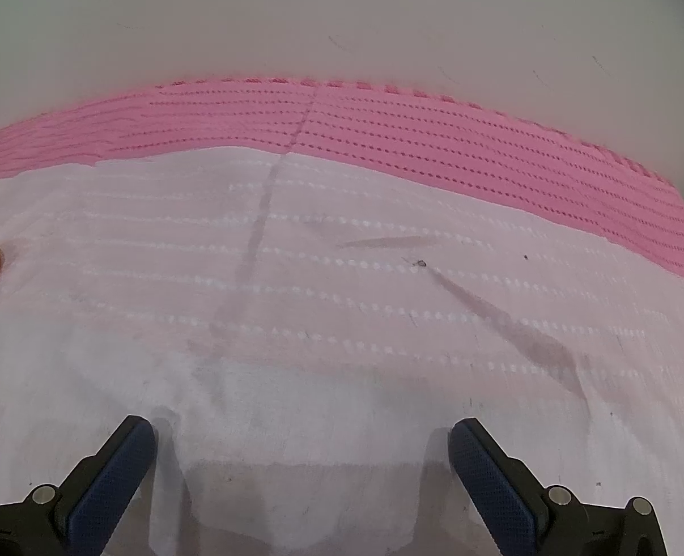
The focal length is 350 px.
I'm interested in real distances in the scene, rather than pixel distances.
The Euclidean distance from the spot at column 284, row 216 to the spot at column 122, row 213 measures 9.5 centimetres.
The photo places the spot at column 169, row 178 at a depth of 18.6 centimetres.
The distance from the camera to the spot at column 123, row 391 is 10.6 centimetres.
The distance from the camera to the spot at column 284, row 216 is 16.8 centimetres.
